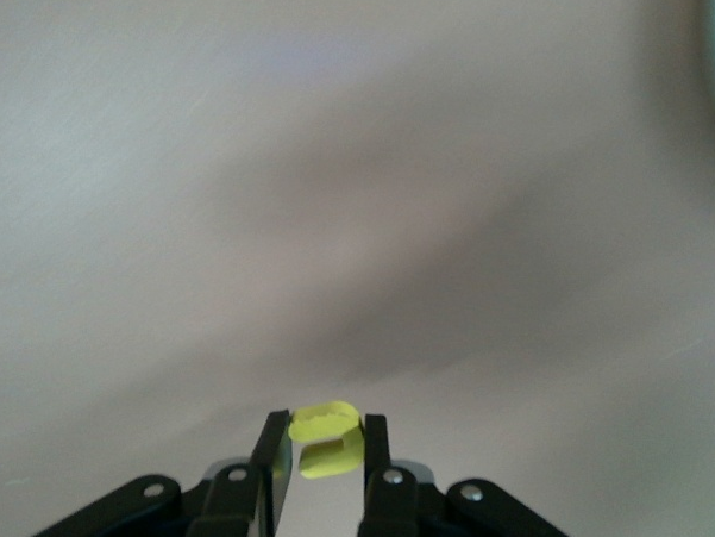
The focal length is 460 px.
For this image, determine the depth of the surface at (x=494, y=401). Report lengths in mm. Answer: 231mm
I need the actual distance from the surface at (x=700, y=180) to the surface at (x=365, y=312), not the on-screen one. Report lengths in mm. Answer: 166mm
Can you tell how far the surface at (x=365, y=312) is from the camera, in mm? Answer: 209mm
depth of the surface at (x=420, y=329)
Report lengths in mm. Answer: 214mm
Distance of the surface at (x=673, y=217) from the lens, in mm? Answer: 214mm
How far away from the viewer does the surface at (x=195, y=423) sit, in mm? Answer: 213mm
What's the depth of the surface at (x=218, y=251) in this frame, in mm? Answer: 193mm
